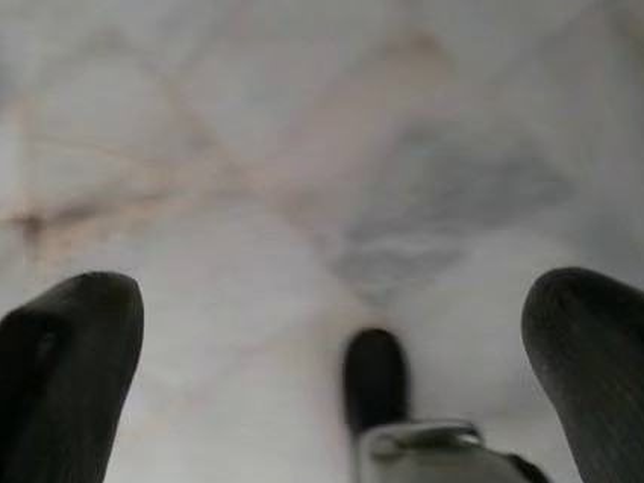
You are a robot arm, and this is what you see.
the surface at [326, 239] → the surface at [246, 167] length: 123 mm
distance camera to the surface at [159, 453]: 665 mm
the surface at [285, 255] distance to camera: 678 mm
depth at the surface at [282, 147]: 696 mm
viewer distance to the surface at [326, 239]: 677 mm
